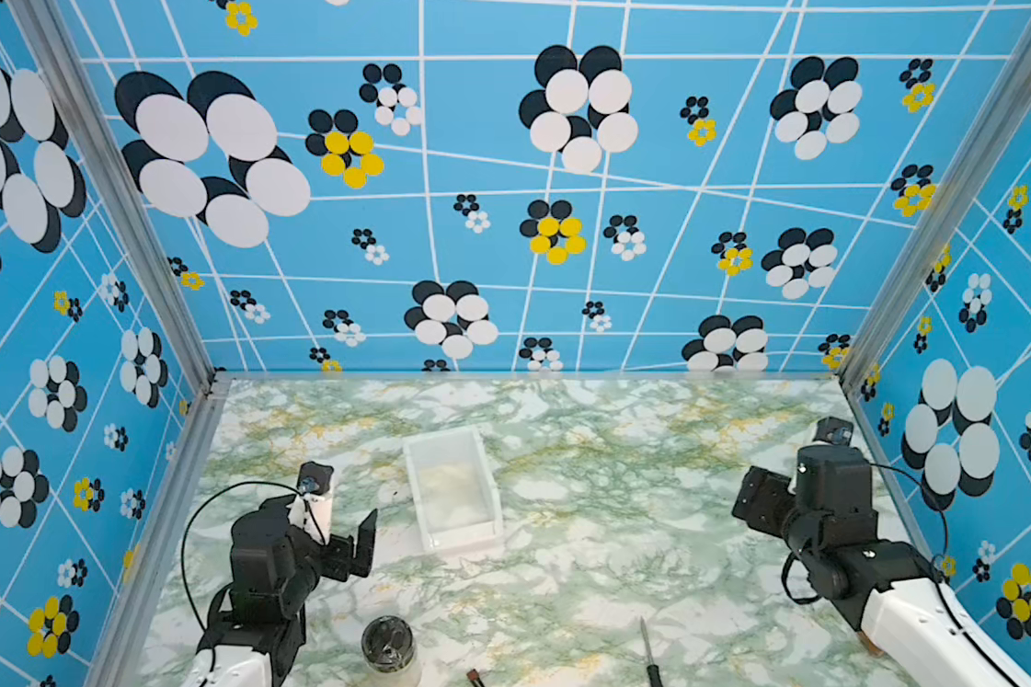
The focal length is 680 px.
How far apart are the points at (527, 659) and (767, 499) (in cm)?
37.1
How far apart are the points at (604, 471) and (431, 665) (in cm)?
41.2
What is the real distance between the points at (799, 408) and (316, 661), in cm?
88.7
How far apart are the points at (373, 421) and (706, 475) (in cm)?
56.1
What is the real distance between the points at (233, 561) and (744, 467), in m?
0.804
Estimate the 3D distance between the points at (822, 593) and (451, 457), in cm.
55.5
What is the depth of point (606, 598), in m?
0.948
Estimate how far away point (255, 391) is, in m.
1.209
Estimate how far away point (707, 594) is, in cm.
95.4
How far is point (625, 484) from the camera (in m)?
1.077
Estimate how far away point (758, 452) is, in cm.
111.2
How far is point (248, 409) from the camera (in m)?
1.179
